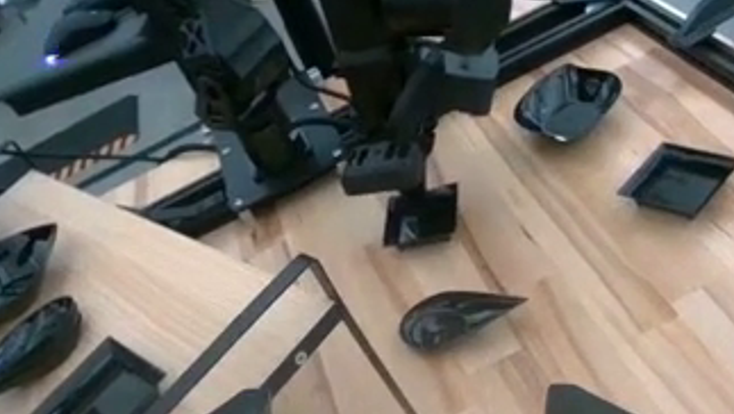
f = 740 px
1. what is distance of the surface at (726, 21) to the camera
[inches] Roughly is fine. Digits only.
26
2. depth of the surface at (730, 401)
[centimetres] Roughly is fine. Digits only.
41
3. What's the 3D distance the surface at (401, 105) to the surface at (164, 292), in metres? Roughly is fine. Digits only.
0.22
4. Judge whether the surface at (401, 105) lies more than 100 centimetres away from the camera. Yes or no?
no
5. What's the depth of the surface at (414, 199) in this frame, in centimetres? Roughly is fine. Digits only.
63
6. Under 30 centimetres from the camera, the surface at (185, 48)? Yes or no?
no
